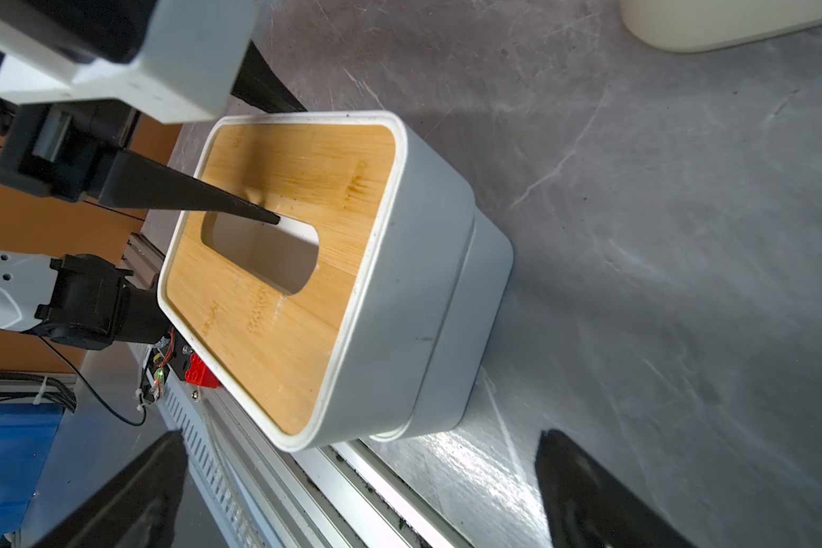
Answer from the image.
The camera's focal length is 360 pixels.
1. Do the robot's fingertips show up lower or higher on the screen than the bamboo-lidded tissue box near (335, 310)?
lower
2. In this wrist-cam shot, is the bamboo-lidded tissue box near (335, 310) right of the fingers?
no
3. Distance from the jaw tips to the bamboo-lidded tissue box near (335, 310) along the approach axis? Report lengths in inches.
1.8 inches
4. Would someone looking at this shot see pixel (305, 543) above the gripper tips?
no
